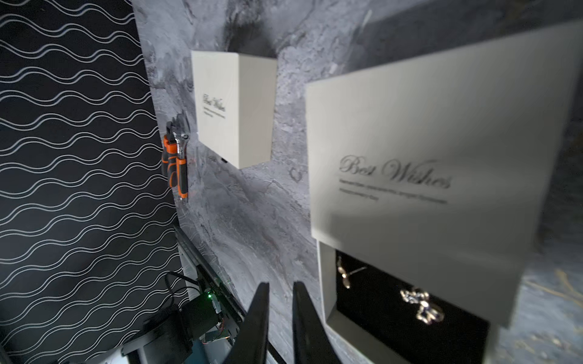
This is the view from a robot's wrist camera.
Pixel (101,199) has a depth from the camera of 51.0 cm.
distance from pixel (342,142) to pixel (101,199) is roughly 64.0 cm
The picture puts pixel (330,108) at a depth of 9.1 cm.
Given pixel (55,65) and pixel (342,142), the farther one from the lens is pixel (55,65).
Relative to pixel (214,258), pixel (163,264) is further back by 23.7 cm.
